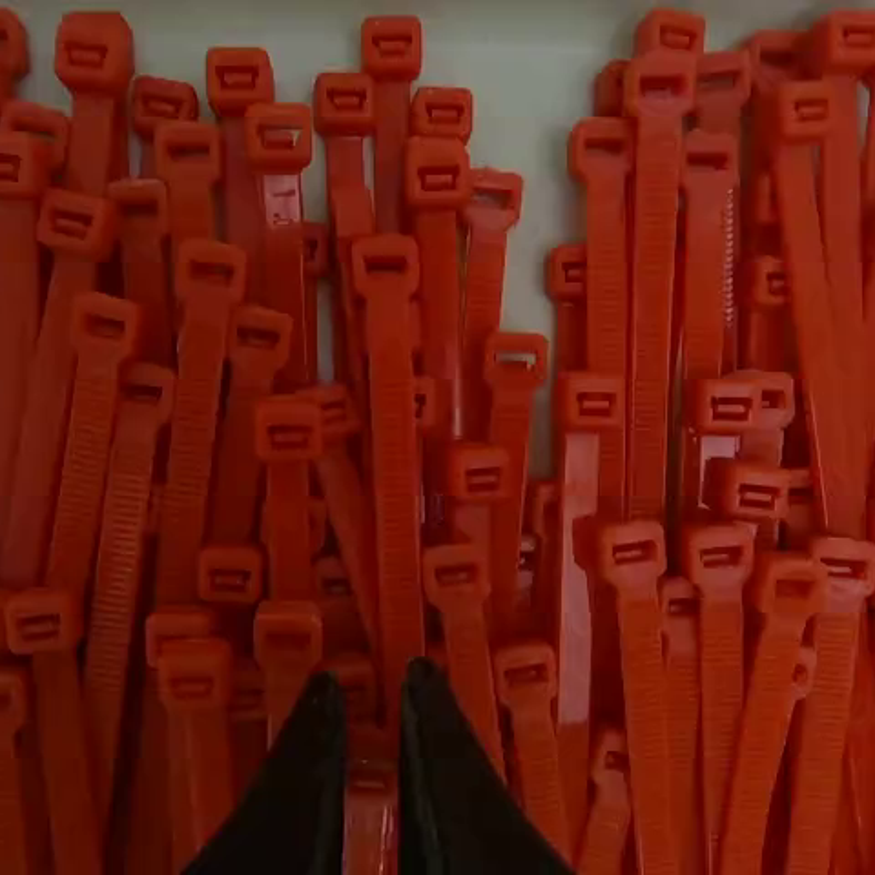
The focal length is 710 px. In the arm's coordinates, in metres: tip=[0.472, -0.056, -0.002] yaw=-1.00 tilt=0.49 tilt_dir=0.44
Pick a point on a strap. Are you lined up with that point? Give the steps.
Strap: at (392, 37)
Going straight down, the gripper lands at: (369, 686)
Error right in the picture ≈ 0.004 m
Error up in the picture ≈ 0.097 m
Picture right, in the arm's axes = (cos(yaw), sin(yaw)) = (cos(-1.00), sin(-1.00)) = (0.540, -0.841)
Picture up, in the arm's axes = (-sin(yaw), cos(yaw)) = (0.841, 0.540)
Move = error right × picture right + error up × picture up = 0.004 × (0.540, -0.841) + 0.097 × (0.841, 0.540) = (0.084, 0.049) m
New position = tip + move = (0.472, -0.056) + (0.084, 0.049) = (0.556, -0.007) m
Length of the move = √(0.084² + 0.049²) = 0.097 m
Lined up (within 0.02 m)? 0.097 ≥ 0.02, so no
